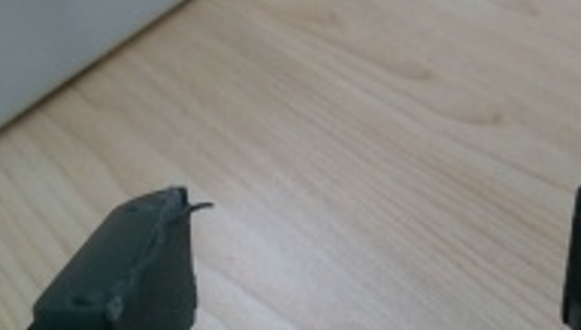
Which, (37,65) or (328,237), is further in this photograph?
(37,65)

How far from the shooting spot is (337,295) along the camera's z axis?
204mm

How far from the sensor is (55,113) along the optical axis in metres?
0.260

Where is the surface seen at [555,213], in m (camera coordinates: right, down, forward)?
(0.088, 0.016, 0.214)

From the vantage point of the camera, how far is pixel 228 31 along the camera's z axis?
0.278m

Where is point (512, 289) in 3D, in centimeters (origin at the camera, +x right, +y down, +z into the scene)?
(6.9, 3.9, 19.9)

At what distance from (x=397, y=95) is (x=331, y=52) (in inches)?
1.37

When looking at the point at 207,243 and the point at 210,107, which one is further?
the point at 210,107

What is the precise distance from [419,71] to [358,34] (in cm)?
3.1

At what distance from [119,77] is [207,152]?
5.5 centimetres

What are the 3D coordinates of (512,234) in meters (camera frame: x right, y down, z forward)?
(0.073, 0.023, 0.211)

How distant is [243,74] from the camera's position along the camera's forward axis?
0.264 meters

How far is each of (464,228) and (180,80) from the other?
125 mm

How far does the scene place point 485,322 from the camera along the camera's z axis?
194 mm

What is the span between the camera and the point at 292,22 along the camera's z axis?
279mm

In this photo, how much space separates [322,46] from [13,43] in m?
0.114

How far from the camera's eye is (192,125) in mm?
250

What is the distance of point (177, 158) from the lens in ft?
0.792

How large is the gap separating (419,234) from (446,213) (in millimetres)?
12

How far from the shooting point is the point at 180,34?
280mm
